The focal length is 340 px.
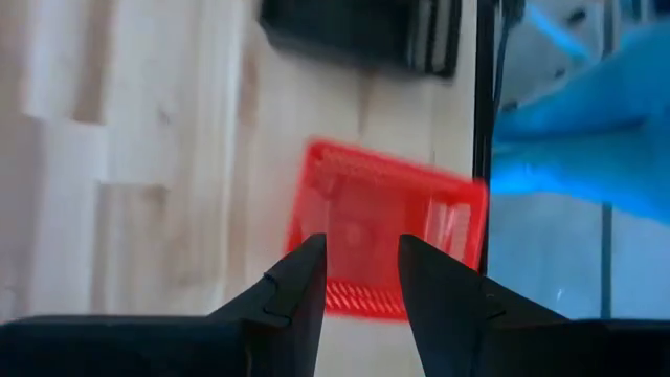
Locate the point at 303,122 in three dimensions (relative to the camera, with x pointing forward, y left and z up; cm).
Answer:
(27.7, 2.8, 5.7)

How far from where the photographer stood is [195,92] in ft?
0.819

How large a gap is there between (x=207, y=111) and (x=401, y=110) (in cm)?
16.6

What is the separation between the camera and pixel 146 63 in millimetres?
239

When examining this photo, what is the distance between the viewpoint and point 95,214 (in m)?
0.226

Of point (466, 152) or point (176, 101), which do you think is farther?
point (466, 152)

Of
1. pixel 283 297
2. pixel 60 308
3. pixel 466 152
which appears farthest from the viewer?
pixel 466 152

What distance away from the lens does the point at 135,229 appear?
234 millimetres

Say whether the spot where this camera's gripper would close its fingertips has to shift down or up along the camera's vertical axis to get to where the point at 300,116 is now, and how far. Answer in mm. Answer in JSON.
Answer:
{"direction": "up", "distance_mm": 80}

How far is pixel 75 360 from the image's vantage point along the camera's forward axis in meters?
0.034

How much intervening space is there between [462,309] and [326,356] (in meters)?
0.245

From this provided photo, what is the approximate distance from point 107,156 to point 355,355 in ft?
0.805

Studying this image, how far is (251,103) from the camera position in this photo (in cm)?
26.4

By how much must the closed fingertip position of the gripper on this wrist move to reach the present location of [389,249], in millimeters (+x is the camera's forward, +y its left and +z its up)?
(193, -37, -32)

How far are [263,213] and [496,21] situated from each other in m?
0.308

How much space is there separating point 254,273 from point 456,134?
0.744 ft

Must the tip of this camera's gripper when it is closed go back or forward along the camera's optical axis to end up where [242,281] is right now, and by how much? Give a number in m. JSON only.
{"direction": "forward", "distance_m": 0.149}

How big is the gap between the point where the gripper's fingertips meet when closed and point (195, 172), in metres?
0.183

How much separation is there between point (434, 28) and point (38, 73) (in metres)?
0.309

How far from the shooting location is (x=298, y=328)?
0.203 feet

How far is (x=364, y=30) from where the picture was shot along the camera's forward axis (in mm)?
296

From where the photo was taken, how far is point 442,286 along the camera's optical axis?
0.239ft

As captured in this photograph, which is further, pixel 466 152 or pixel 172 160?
pixel 466 152

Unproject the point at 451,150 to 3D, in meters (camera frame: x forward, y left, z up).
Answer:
(0.327, -0.110, 0.040)

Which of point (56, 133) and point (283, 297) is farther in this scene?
point (56, 133)

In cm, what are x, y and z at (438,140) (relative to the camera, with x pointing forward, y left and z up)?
(32.2, -9.6, 4.9)

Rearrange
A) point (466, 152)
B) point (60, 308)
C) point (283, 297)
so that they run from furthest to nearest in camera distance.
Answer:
1. point (466, 152)
2. point (60, 308)
3. point (283, 297)
